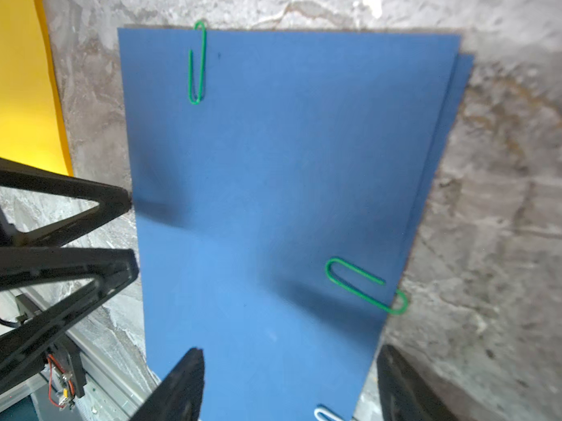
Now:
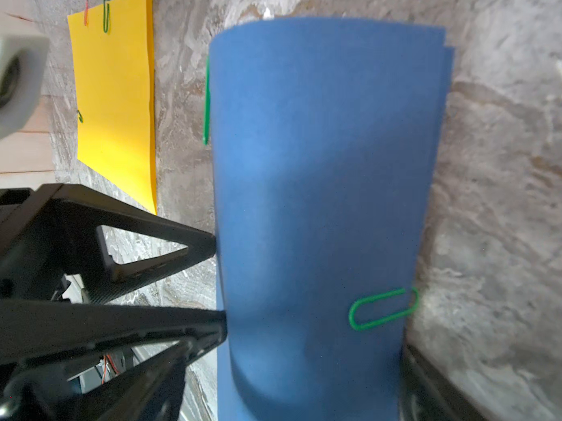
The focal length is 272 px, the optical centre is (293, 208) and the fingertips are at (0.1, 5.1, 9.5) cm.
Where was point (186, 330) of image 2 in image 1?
[88, 268]
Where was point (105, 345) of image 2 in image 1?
out of view
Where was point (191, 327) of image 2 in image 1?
[94, 264]
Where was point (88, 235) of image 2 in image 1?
out of view
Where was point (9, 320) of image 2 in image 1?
out of view
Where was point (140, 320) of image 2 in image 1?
[29, 259]
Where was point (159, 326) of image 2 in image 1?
[53, 264]
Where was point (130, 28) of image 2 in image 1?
out of view
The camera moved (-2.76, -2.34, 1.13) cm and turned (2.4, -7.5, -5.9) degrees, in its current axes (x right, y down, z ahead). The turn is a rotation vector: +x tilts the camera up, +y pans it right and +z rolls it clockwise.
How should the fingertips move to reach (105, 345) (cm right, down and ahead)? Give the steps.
Match in image 1: out of view, so can't triangulate
Depth by eye ≈ 8.9 cm
Right of the camera ≈ -6.1 cm
Down from the camera ≈ 4.2 cm
Offset = (right, down, depth) - fingertips = (-6.1, 4.2, 8.9) - (0.1, 5.1, 9.5) = (-6.2, -0.9, -0.6) cm
Between the fingers? no
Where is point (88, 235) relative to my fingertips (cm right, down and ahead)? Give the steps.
Match in image 1: out of view, so can't triangulate
Depth by eye ≈ 13.7 cm
Right of the camera = (x - centre x) × depth / focal length = (88 - 293) × 13.7 / 272 = -10.3 cm
Down from the camera = (y - centre y) × depth / focal length = (235 - 208) × 13.7 / 272 = 1.4 cm
Offset = (right, down, depth) - fingertips = (-10.3, 1.4, 13.7) - (0.1, 5.1, 9.5) = (-10.4, -3.7, 4.2) cm
Between the fingers? no
